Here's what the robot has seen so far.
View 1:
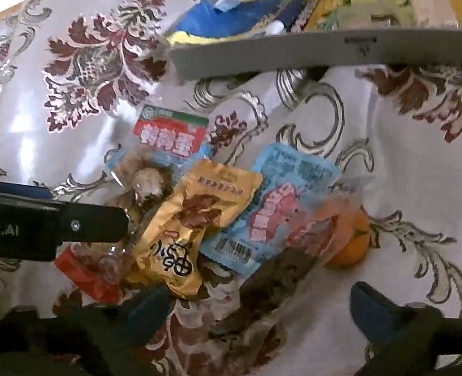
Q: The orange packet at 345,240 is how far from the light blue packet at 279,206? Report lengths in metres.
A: 0.056 m
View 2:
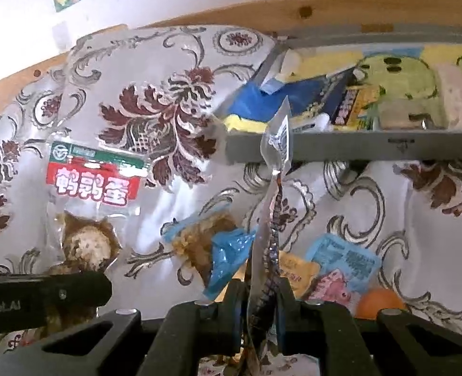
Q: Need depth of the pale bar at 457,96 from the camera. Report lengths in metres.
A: 0.287 m
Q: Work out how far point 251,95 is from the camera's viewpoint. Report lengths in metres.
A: 0.403 m
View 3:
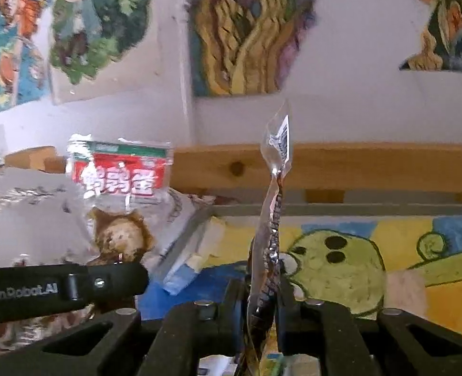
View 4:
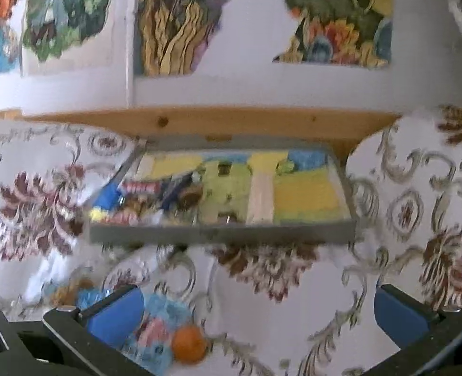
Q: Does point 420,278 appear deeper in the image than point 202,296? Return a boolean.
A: False
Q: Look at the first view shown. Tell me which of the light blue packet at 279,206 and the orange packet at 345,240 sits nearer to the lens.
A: The orange packet
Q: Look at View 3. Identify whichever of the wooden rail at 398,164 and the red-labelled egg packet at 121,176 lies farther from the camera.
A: The wooden rail
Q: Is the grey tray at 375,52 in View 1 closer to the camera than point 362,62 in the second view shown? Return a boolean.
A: True
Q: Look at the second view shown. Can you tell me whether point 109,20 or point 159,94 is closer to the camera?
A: Point 159,94
